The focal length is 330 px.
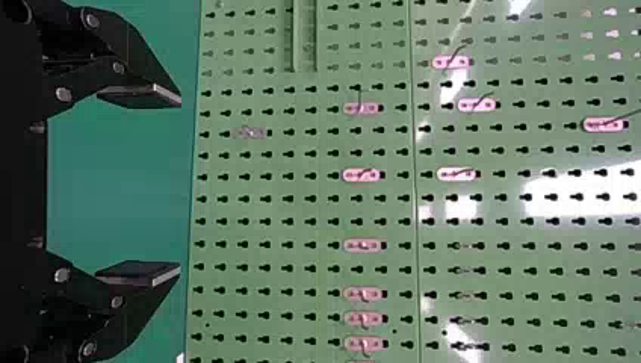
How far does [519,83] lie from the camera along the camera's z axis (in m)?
0.78

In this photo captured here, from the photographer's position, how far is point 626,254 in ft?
2.28

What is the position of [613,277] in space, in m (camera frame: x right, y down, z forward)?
(0.630, 0.201, 0.695)

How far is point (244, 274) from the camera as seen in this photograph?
75.9cm

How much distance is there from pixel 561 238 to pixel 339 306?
514 millimetres

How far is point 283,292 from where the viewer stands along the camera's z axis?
76.4 cm

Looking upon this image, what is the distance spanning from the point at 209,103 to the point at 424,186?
567 millimetres

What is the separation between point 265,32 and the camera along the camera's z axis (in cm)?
82.8

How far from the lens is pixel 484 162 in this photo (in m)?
0.75

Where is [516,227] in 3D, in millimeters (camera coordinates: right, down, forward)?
(440, 98, 725)

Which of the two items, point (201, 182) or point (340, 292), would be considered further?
point (201, 182)

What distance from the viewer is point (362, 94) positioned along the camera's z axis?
31.08 inches

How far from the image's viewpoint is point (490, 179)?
0.74m

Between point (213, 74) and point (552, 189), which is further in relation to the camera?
point (213, 74)

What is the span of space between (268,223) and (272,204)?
0.05 m

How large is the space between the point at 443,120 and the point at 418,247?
30.3cm

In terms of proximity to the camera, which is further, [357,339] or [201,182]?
[201,182]

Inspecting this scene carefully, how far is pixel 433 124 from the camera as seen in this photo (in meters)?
0.77

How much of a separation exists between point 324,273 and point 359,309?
111 millimetres

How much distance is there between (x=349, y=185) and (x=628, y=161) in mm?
615

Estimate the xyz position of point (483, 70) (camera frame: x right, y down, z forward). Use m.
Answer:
(0.388, -0.269, 0.769)
